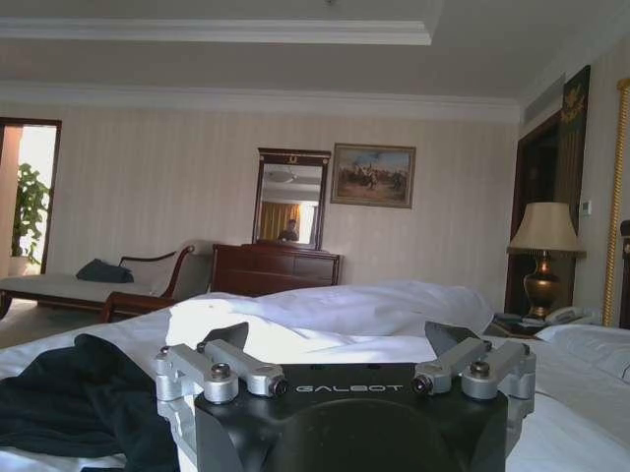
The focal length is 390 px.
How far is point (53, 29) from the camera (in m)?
3.081
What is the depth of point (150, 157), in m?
3.970
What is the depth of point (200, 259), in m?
3.389
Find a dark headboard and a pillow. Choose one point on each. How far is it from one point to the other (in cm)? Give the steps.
Dark headboard: at (248, 269), depth ≈ 336.3 cm
Pillow: at (96, 270), depth ≈ 364.4 cm
Gap in the image plane ≈ 147.4 cm
Depth gap = 364.4 - 336.3 = 28.1 cm
Straight-line distance = √(gap in the image plane² + depth gap²) = √(147.4² + 28.1²) = 150.1 cm
